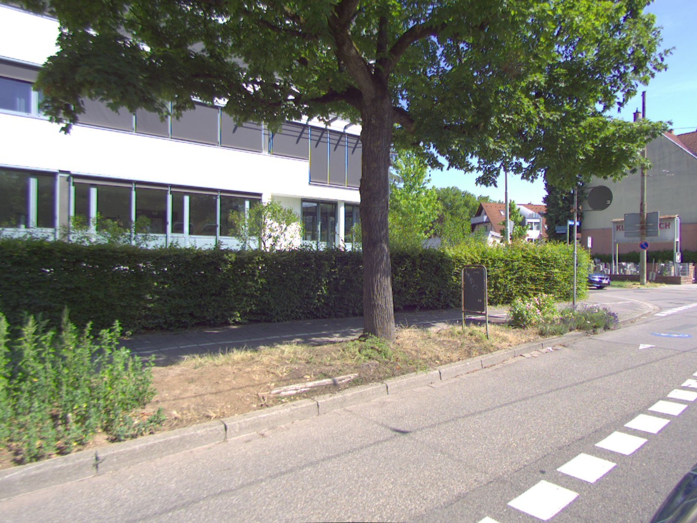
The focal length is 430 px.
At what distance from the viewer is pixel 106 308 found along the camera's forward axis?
7606 mm

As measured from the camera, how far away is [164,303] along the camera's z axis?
8.08 m

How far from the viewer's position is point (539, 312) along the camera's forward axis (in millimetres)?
9578

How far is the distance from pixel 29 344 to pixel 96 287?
1.24m

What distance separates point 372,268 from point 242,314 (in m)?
3.42

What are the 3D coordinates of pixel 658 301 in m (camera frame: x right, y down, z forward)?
(11.37, 1.42, 15.71)

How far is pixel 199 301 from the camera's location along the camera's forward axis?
8.49 m

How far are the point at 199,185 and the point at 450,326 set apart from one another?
36.5ft

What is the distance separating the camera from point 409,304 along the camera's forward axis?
11.7 meters

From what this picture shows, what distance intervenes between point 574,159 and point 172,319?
349 inches

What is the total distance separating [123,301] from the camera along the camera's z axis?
774 centimetres

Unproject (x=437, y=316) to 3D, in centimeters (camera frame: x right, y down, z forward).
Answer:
(222, 130, 1073)

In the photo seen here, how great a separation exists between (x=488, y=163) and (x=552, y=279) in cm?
621

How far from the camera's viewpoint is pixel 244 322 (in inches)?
360

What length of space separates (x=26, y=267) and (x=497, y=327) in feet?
28.3

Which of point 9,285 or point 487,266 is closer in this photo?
point 9,285

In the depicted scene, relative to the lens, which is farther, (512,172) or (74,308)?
(512,172)

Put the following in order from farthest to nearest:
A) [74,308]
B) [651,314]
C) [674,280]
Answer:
[674,280]
[651,314]
[74,308]

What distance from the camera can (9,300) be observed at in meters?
6.81

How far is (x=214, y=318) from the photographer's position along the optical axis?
28.9 feet

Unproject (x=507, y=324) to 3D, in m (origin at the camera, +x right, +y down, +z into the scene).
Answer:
(3.41, 1.30, 9.23)

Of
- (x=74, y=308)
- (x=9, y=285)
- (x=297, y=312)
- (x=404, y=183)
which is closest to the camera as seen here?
(x=9, y=285)

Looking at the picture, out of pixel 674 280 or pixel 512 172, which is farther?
pixel 674 280
